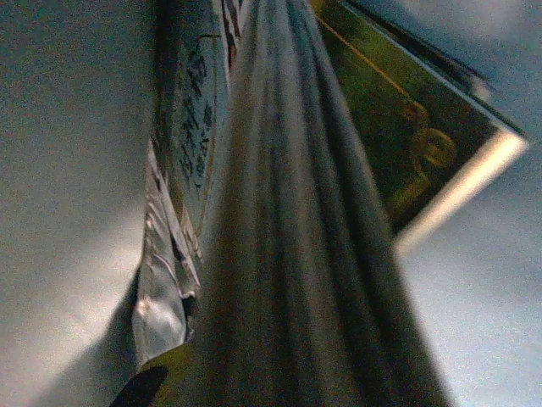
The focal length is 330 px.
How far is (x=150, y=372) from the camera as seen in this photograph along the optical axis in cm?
6.2

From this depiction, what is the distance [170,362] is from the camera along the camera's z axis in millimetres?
65
